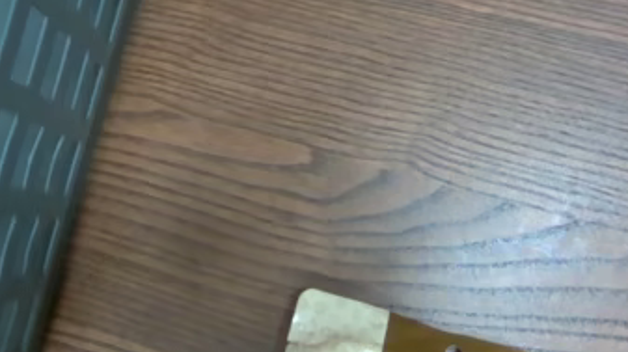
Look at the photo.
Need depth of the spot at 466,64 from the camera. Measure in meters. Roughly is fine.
0.31 m.
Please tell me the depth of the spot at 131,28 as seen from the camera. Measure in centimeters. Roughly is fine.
32 cm.
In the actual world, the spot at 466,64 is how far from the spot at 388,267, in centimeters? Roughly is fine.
11 cm.
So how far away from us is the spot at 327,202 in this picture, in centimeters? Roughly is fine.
31 cm.
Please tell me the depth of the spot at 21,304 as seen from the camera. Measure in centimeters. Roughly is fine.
25 cm.
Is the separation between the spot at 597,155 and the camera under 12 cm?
No.
